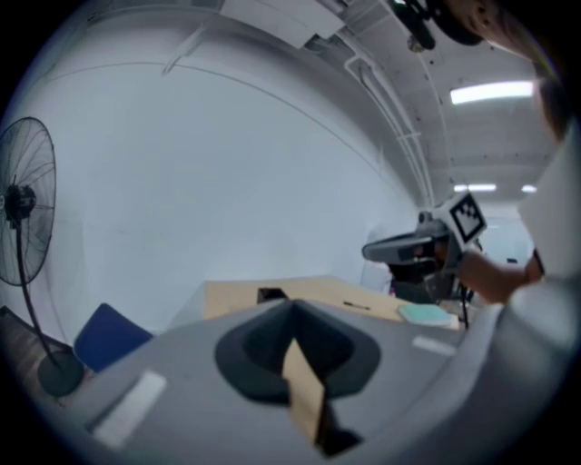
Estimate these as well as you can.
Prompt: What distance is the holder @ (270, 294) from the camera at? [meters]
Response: 0.440m

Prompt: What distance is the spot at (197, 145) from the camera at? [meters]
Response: 0.575m

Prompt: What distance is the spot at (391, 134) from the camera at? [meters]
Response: 2.215m

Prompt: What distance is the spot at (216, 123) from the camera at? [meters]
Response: 0.608m

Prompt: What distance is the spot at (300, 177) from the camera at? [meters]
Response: 0.956m

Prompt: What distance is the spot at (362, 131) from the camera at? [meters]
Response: 1.487m

